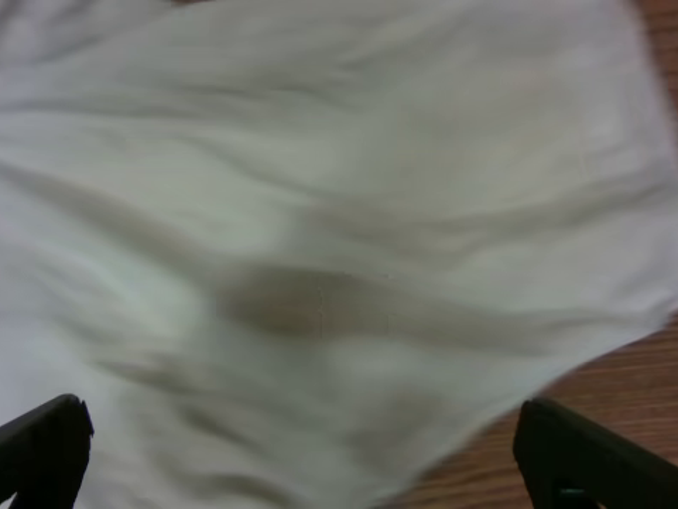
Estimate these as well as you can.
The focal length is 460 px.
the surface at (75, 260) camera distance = 22.9 cm
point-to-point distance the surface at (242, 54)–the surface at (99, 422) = 20.8 cm
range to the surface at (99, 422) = 23.4 cm
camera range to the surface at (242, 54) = 23.4 cm
